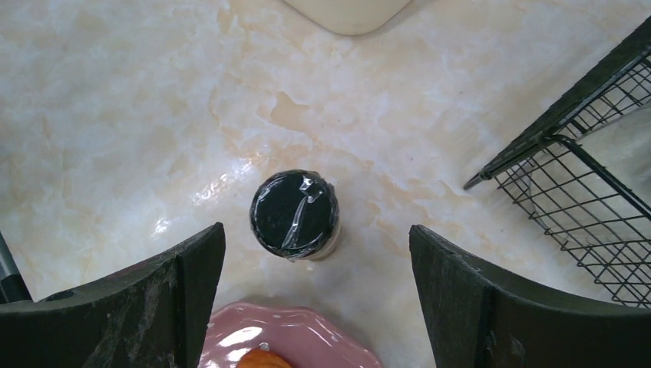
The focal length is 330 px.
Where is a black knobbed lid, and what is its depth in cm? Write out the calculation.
Location: (295, 206)
Edges: (287, 171), (301, 258)
Apparent size = sqrt((301 - 287)**2 + (258 - 171)**2) = 88 px
Actual size ~ 4.0 cm
Depth = focal length * actual size / apparent size = 330 * 4.0 / 88 = 15.0 cm
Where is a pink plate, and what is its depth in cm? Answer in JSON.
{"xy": [302, 336], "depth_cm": 22.6}
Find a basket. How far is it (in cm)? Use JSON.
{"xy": [625, 251], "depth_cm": 24.1}
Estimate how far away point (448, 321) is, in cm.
10.3
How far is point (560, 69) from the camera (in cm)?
27.8
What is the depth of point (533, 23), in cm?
28.9
